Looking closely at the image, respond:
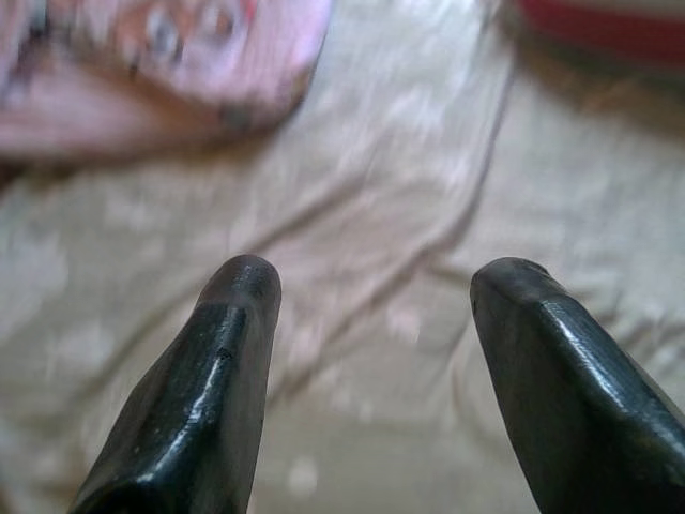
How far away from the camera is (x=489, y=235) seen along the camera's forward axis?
446 mm

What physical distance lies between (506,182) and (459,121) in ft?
0.353

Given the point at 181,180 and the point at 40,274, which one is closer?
the point at 40,274

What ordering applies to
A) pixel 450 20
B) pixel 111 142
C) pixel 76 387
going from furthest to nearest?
pixel 450 20, pixel 111 142, pixel 76 387

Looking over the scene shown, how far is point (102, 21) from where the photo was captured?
564 mm

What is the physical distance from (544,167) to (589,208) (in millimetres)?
71

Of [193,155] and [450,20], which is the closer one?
[193,155]

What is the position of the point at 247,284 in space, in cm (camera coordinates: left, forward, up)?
(1.9, 8.5, -0.6)

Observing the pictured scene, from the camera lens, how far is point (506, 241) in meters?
0.443

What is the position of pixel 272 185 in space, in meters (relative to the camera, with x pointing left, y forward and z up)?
(0.076, 0.463, 0.075)

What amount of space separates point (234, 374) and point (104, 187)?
0.449 meters

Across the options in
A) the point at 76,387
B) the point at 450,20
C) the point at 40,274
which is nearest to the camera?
the point at 76,387

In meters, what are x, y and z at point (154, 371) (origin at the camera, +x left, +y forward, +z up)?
(0.028, 0.063, -0.017)

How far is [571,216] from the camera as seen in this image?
1.535 ft

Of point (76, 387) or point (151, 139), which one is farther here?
point (151, 139)

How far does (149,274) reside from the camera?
39.1cm

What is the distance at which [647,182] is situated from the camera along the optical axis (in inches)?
19.95

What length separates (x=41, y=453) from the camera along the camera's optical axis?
0.315m

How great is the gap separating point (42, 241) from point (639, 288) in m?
0.572

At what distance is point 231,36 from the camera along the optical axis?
1.862ft

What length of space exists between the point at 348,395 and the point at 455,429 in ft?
0.291

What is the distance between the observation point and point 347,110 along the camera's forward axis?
1.768 feet

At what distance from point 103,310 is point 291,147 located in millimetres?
259
